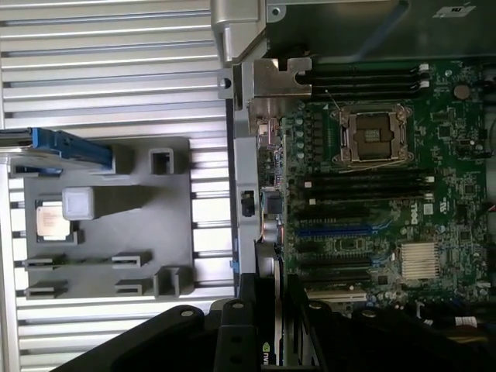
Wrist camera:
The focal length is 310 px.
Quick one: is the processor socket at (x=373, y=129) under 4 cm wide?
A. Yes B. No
B
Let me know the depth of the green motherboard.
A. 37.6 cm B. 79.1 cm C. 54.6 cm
A
